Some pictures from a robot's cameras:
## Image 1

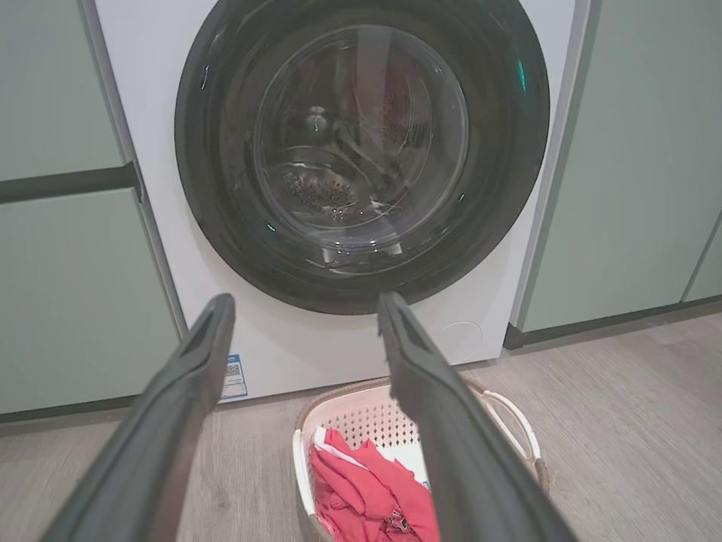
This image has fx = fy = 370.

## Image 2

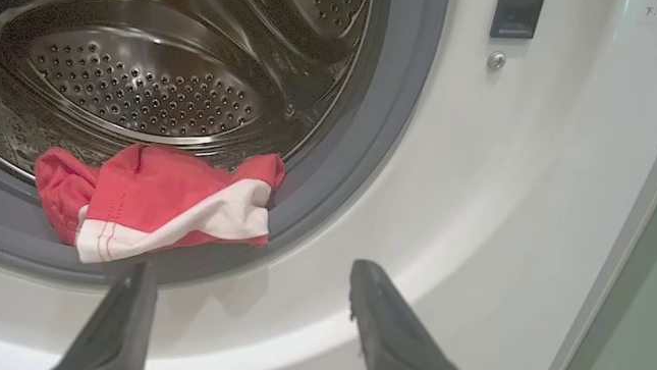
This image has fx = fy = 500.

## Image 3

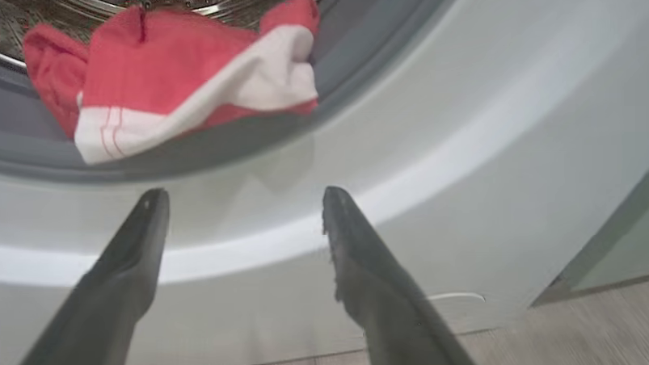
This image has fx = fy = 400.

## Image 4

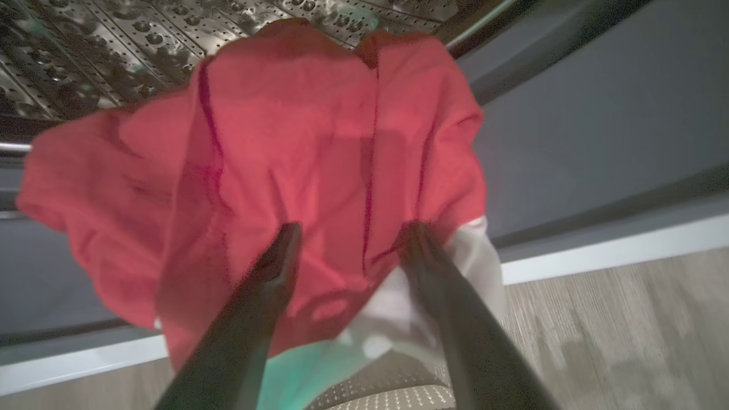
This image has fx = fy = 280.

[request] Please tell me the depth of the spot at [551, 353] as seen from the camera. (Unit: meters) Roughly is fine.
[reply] 0.43 m
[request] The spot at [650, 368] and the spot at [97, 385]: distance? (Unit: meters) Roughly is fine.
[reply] 0.88 m
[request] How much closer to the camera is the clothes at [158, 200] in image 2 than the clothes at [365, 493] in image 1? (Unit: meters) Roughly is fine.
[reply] 0.19 m
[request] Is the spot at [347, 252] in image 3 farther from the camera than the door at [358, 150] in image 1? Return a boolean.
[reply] False
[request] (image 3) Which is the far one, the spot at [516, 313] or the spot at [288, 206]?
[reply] The spot at [516, 313]
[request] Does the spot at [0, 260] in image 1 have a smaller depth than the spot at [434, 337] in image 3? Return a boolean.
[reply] False
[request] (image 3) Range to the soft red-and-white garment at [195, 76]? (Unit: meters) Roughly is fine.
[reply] 0.17 m
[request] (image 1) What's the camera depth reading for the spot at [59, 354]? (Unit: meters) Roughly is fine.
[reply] 0.57 m
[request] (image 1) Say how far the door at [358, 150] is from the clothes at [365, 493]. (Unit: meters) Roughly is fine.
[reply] 0.46 m
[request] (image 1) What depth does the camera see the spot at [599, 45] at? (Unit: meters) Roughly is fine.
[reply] 0.54 m
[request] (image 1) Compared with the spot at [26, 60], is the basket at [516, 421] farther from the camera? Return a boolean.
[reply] True
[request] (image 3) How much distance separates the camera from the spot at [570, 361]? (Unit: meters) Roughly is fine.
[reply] 0.48 m
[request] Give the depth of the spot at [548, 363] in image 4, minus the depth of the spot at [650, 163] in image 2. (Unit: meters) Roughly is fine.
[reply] 0.13 m
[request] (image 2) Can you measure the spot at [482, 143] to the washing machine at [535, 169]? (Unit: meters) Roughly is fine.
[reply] 0.03 m
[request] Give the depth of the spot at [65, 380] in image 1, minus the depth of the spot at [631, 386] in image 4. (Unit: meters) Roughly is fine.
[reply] 0.18 m
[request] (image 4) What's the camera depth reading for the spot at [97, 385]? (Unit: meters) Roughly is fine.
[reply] 0.41 m
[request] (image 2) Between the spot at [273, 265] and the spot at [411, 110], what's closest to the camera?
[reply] The spot at [411, 110]
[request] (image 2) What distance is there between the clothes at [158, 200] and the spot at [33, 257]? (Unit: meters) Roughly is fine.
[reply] 0.09 m
